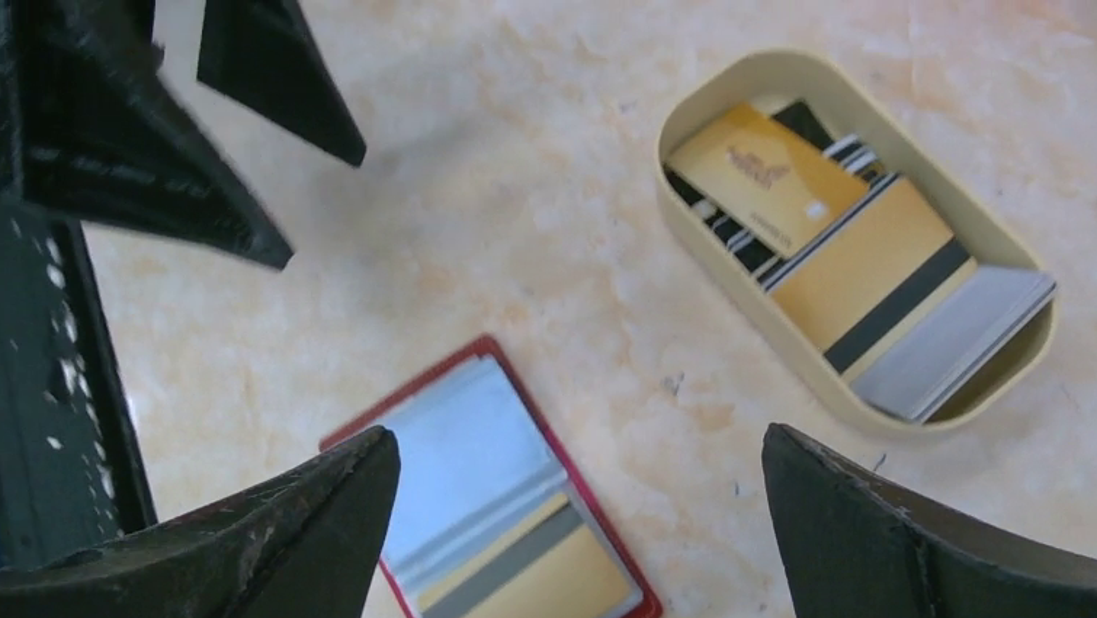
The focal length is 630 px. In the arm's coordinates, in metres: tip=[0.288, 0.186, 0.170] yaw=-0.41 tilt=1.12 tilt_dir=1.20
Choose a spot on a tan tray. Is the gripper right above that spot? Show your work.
Tan tray: at (775, 76)
Going straight down, the gripper lands at: (608, 478)
Offset right in the image ~ 0.084 m
Offset up in the image ~ 0.193 m
Image right, in the arm's axes = (cos(yaw), sin(yaw)) = (cos(-0.41), sin(-0.41)) = (0.917, -0.399)
Image up, in the arm's axes = (-sin(yaw), cos(yaw)) = (0.399, 0.917)
Move = offset right * image right + offset up * image up = 0.084 * (0.917, -0.399) + 0.193 * (0.399, 0.917) = (0.154, 0.143) m
Goal = tip + move = (0.288, 0.186) + (0.154, 0.143) = (0.442, 0.329) m
Length of the move = sqrt(0.154**2 + 0.143**2) = 0.210 m
Lined up (within 0.02 m)? 0.210 >= 0.02, so no
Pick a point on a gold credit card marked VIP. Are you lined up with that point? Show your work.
Gold credit card marked VIP: at (548, 585)
Going straight down, the gripper lands at: (608, 478)
Offset right in the image ~ -0.027 m
Offset up in the image ~ -0.048 m
Image right, in the arm's axes = (cos(yaw), sin(yaw)) = (cos(-0.41), sin(-0.41)) = (0.917, -0.399)
Image up, in the arm's axes = (-sin(yaw), cos(yaw)) = (0.399, 0.917)
Move = offset right * image right + offset up * image up = -0.027 * (0.917, -0.399) + (-0.048) * (0.399, 0.917) = (-0.044, -0.033) m
Goal = tip + move = (0.288, 0.186) + (-0.044, -0.033) = (0.244, 0.153) m
Length of the move = sqrt((-0.044)**2 + (-0.033)**2) = 0.055 m
Lined up (within 0.02 m)? 0.055 >= 0.02, so no
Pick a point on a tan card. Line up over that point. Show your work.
Tan card: at (749, 163)
Going straight down, the gripper lands at: (608, 478)
Offset right in the image ~ 0.070 m
Offset up in the image ~ 0.150 m
Image right, in the arm's axes = (cos(yaw), sin(yaw)) = (cos(-0.41), sin(-0.41)) = (0.917, -0.399)
Image up, in the arm's axes = (-sin(yaw), cos(yaw)) = (0.399, 0.917)
Move = offset right * image right + offset up * image up = 0.070 * (0.917, -0.399) + 0.150 * (0.399, 0.917) = (0.124, 0.110) m
Goal = tip + move = (0.288, 0.186) + (0.124, 0.110) = (0.412, 0.296) m
Length of the move = sqrt(0.124**2 + 0.110**2) = 0.166 m
Lined up already (within 0.02 m)? 0.166 >= 0.02, so no
